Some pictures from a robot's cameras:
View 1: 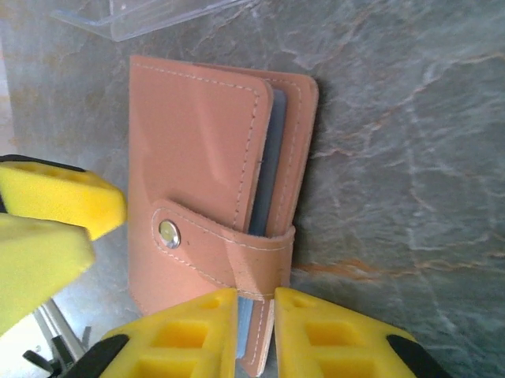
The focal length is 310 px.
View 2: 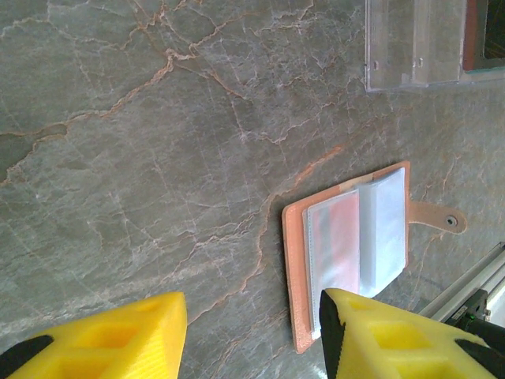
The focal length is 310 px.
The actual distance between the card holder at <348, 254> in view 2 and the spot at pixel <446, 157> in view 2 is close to 20.8 centimetres.
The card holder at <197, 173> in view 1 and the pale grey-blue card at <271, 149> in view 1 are 2.6 centimetres apart.
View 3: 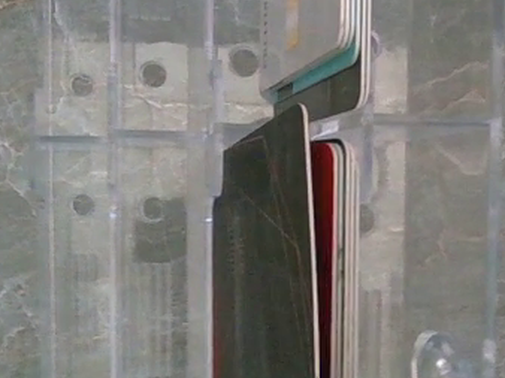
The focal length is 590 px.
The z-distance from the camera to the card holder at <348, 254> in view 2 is 22.5 centimetres.
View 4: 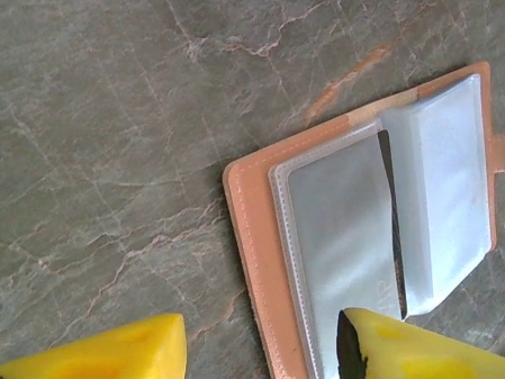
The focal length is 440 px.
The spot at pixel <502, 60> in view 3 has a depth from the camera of 19.1 centimetres.
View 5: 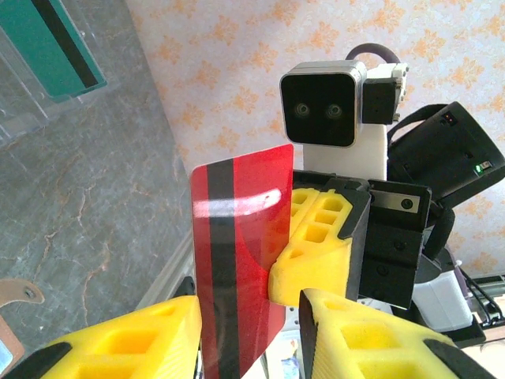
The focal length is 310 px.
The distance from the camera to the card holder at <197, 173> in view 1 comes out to 9.4 centimetres.
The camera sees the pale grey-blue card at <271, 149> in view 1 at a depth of 8.2 centimetres.
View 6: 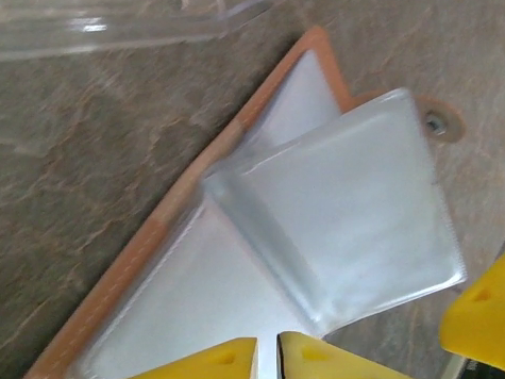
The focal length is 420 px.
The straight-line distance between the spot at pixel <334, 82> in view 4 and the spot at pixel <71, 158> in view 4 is 9.7 centimetres.
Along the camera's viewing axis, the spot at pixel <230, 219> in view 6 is 13.4 centimetres out.
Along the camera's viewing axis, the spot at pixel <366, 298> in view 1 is 8.0 centimetres out.
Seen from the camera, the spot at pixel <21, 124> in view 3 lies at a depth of 18.8 centimetres.
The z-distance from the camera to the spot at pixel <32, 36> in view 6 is 9.5 centimetres.
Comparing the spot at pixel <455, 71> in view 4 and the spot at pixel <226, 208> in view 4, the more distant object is the spot at pixel <455, 71> in view 4.
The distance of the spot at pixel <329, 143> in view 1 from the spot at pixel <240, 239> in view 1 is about 3.5 centimetres.
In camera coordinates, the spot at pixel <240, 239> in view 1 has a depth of 8.4 centimetres.
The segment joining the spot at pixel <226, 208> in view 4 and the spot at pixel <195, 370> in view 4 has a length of 5.4 centimetres.
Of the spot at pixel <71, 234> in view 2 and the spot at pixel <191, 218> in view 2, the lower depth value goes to the spot at pixel <71, 234> in view 2.
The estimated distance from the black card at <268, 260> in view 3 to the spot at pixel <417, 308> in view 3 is 9.7 centimetres.
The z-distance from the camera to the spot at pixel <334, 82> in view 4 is 16.3 centimetres.
